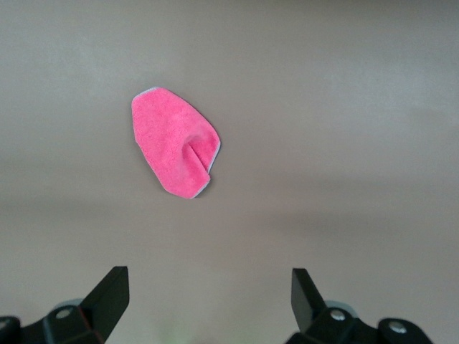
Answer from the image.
How far to go forward till I'm level with the pink-red towel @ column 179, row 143 (cm)? A rough figure will do. -> Something like 38 centimeters.
Report the horizontal and vertical correction that brings the gripper in line with the pink-red towel. Measure in cm. A rough figure will do. -> 8 centimeters to the left and 7 centimeters up, roughly.
